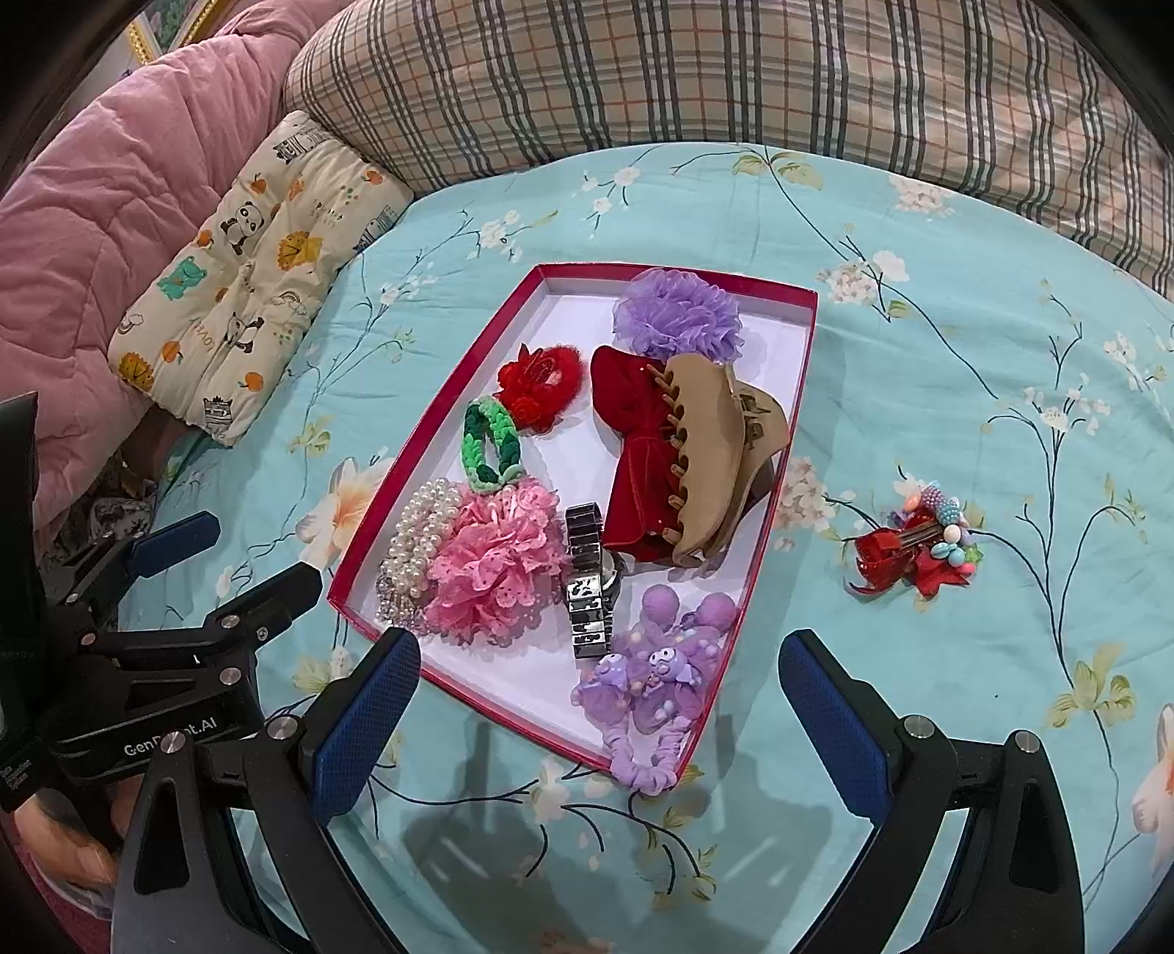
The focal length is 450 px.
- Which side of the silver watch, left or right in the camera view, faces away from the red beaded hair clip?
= left
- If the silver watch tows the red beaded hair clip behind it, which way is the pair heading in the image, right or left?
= left
